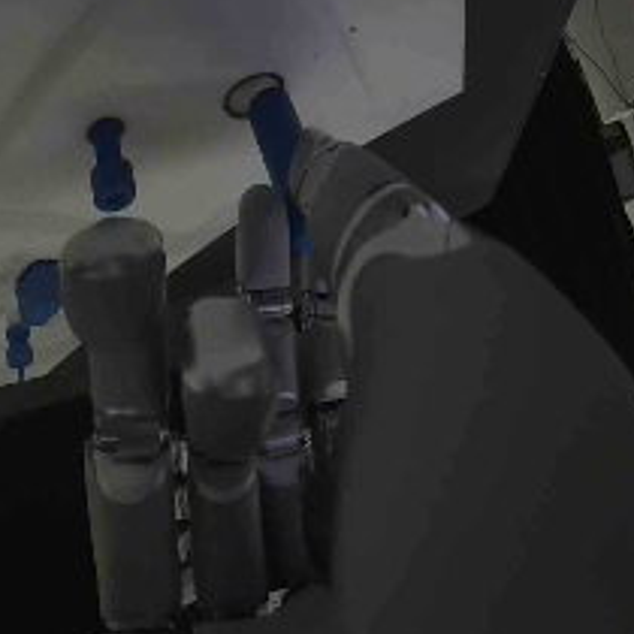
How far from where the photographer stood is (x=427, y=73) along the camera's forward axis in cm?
18.5

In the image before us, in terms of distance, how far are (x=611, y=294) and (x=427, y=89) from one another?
1299 millimetres

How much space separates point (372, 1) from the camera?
124 millimetres

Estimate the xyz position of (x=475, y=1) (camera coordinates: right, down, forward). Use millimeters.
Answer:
(61, -107, 142)

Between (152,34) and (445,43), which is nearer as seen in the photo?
(152,34)

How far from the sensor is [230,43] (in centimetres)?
11.1

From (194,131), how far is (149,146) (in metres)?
0.017

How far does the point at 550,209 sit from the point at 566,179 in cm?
10.7

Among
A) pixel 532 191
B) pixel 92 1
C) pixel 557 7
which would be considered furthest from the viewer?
pixel 532 191

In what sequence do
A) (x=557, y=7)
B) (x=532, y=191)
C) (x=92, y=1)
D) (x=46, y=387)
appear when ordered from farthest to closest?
(x=532, y=191)
(x=46, y=387)
(x=557, y=7)
(x=92, y=1)

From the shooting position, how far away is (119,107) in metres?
0.111

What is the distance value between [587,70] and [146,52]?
67.84 inches

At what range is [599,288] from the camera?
3.744 feet

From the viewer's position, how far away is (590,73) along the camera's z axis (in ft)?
4.036

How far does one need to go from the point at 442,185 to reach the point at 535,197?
107.9cm

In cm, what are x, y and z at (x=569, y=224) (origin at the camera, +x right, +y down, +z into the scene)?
(84.8, -26.4, 119.1)

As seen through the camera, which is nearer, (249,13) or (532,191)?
(249,13)

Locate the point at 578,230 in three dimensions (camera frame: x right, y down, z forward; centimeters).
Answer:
(87.7, -24.7, 117.7)

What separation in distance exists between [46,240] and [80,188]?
0.109 feet

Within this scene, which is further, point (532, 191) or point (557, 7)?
point (532, 191)

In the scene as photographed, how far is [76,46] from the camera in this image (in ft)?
0.286

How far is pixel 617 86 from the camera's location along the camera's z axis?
111.8cm

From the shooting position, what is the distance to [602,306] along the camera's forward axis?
1.135 metres
